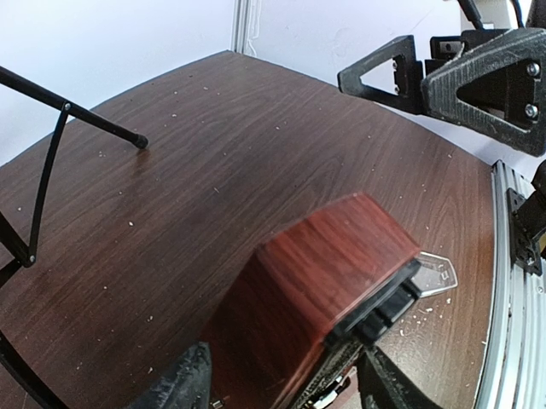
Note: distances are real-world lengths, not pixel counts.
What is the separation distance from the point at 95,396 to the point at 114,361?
0.037 metres

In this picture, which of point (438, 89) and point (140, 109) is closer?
point (438, 89)

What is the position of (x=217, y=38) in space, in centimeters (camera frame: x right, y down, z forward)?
(-15.9, -44.0, 62.1)

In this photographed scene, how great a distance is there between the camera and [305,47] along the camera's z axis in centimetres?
62.5

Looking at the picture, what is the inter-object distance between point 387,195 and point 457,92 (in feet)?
0.731

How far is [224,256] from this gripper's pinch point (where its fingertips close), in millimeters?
196

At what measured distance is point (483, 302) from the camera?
0.280 m

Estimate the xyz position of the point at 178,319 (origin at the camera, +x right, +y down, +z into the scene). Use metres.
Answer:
(-0.091, 0.094, 0.232)

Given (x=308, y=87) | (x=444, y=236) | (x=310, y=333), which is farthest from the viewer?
(x=308, y=87)

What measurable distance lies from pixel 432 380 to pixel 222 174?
1.098 feet

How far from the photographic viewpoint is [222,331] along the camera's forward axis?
0.304ft

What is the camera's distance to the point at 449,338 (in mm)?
248

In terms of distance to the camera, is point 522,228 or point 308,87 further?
point 308,87

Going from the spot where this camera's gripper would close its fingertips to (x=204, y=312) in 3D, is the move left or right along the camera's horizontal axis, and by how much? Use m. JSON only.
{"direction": "left", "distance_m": 0.070}

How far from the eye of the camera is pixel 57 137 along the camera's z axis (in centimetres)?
21.1

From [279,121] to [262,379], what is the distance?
42.6 cm

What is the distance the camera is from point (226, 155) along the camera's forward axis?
1.251 ft

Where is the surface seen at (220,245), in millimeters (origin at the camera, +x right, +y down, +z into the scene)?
(-62, 34, 288)

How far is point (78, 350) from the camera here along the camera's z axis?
191 millimetres

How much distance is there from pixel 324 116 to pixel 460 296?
1.197 ft

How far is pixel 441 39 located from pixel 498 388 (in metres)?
0.346

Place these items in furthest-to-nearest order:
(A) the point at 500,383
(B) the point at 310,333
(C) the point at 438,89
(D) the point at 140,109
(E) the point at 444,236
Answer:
(D) the point at 140,109 → (E) the point at 444,236 → (A) the point at 500,383 → (C) the point at 438,89 → (B) the point at 310,333

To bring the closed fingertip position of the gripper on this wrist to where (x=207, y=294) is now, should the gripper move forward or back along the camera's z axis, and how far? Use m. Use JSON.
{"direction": "forward", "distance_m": 0.158}

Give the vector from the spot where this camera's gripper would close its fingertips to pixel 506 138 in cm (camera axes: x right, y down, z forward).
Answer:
(10.7, -8.8, 1.2)

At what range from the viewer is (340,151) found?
42.5 centimetres

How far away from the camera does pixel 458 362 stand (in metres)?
0.230

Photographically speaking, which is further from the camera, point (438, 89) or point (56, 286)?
point (56, 286)
